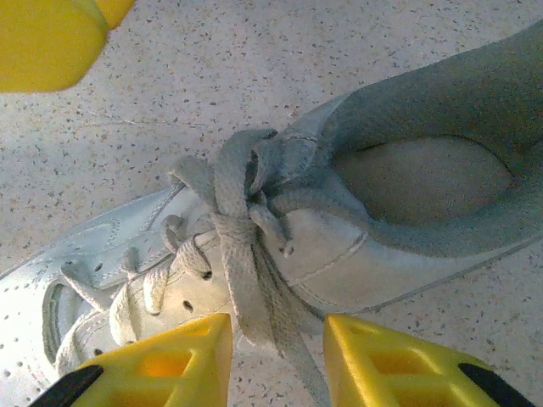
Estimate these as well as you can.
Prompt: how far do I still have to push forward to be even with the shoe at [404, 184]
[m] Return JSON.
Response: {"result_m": 0.113}

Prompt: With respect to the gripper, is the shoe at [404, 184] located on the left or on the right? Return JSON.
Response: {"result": "right"}

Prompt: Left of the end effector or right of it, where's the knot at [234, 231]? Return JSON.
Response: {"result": "left"}

